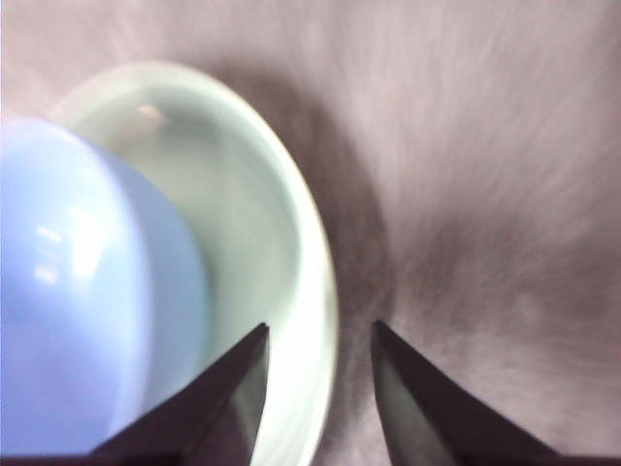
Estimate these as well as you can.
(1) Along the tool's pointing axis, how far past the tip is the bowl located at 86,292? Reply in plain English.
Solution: Depth-wise, along the approach, the bowl located at 86,292 lies in front of the fingers by 6.6 cm.
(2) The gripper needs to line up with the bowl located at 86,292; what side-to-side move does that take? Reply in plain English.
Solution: Lining my fingers up with the bowl located at 86,292 takes a sideways move of 10.2 cm left.
